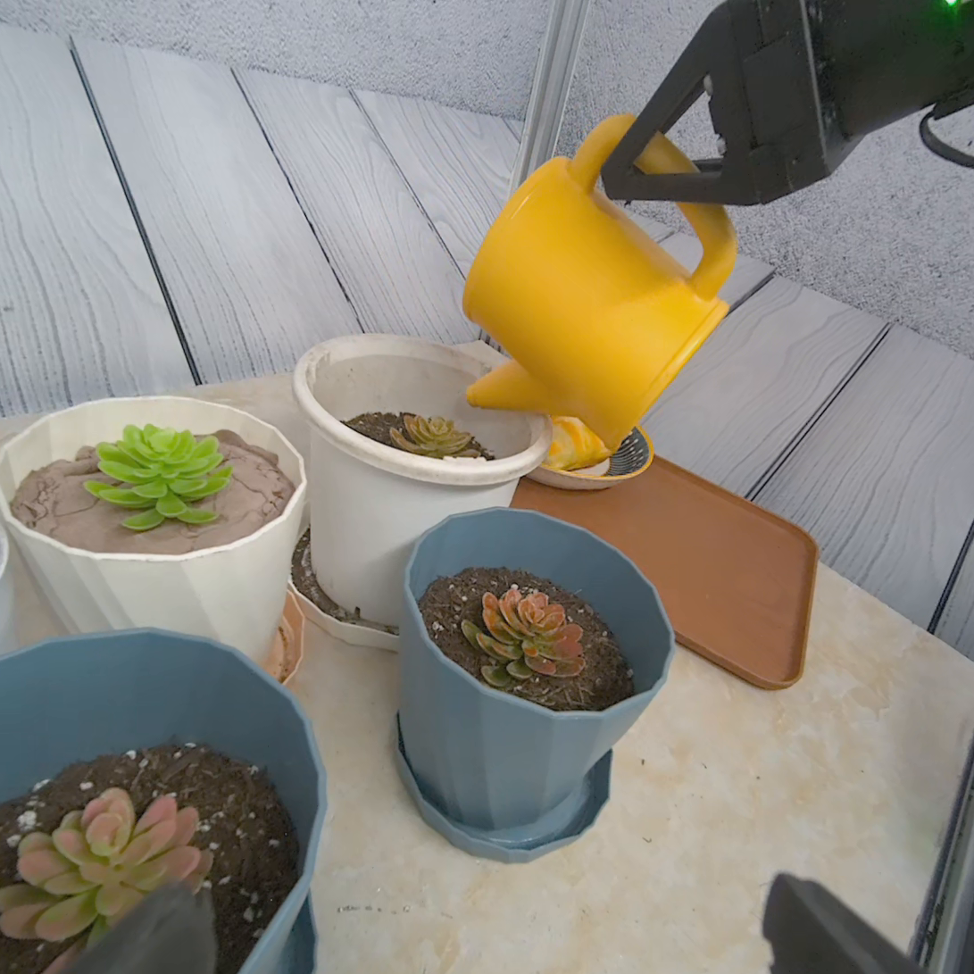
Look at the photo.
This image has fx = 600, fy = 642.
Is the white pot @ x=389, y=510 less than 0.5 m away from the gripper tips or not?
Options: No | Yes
Yes

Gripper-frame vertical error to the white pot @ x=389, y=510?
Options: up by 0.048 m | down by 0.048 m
down by 0.048 m

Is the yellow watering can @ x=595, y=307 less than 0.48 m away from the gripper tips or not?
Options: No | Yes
Yes

